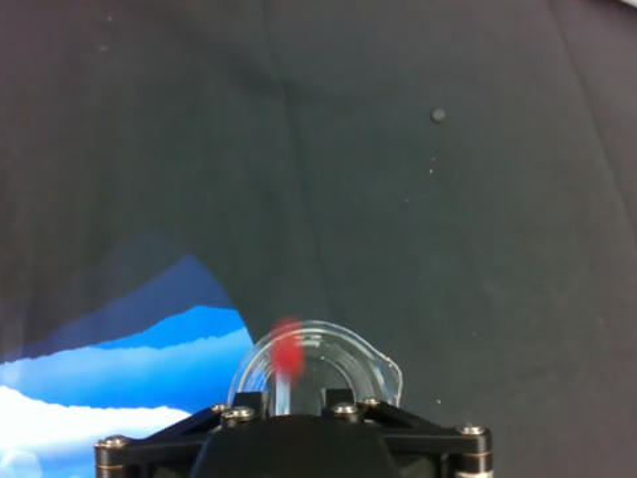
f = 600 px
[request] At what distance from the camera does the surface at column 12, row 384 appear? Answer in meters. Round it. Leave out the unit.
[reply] 0.37
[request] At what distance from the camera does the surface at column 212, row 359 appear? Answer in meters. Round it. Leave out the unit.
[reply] 0.38
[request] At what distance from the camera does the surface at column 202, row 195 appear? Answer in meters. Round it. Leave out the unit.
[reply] 0.41
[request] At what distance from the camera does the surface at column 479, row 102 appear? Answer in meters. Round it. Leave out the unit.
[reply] 0.44
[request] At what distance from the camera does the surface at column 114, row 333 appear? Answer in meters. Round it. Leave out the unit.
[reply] 0.38
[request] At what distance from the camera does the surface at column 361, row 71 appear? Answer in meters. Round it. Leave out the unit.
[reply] 0.44
